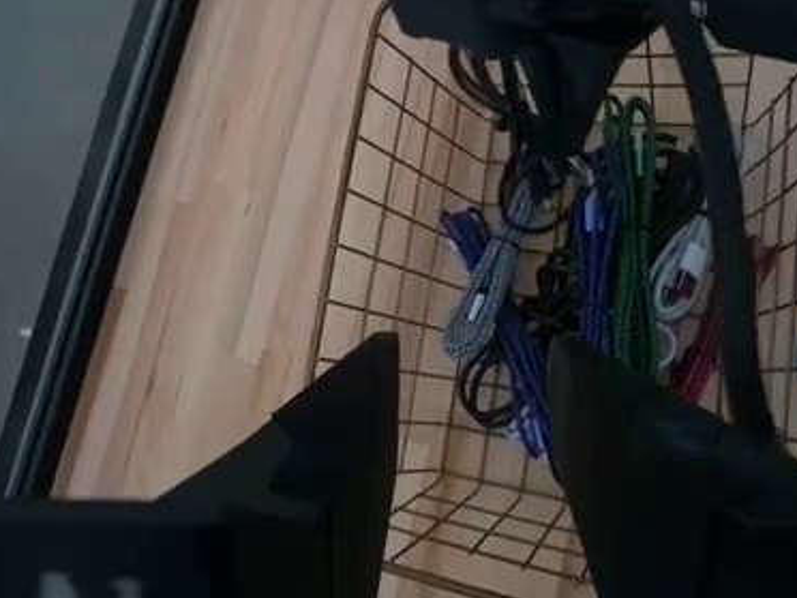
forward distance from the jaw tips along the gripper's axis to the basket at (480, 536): 232 millimetres
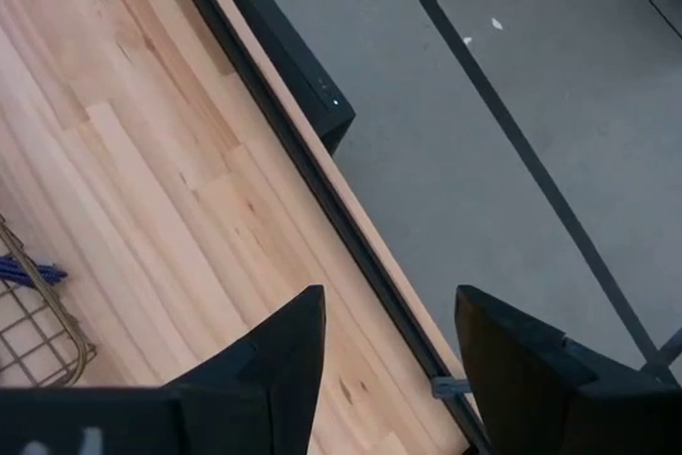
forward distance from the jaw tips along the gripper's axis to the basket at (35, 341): 212 millimetres
